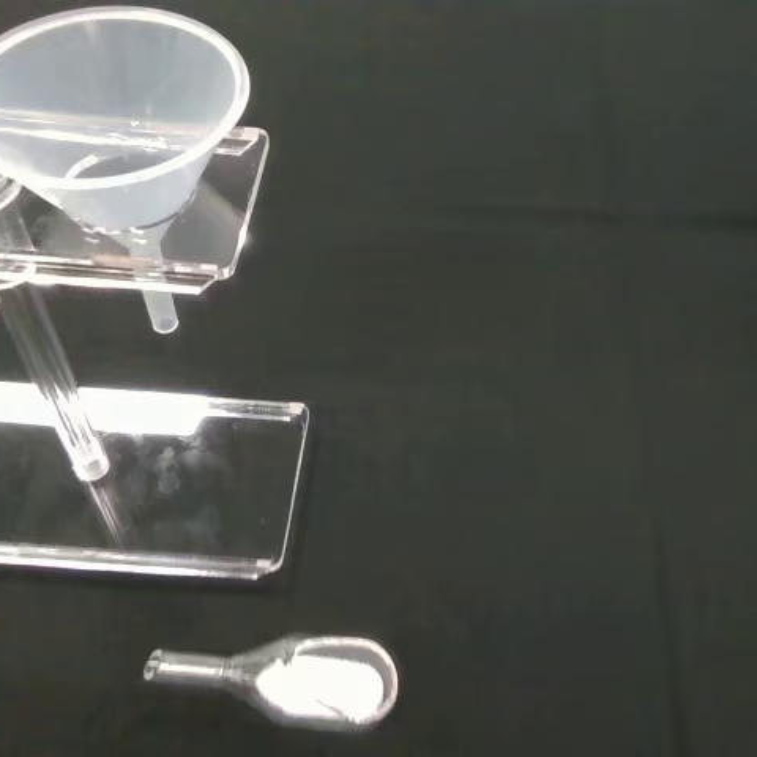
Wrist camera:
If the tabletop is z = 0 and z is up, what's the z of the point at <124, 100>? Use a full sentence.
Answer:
The point at <124, 100> is 20.6 cm above the tabletop.
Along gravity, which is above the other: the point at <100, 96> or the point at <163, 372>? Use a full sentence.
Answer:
The one that's higher is the point at <100, 96>.
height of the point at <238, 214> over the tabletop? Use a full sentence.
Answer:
The point at <238, 214> is 18.6 cm above the tabletop.
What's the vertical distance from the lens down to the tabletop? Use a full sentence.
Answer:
The camera is 40.8 cm above the tabletop.
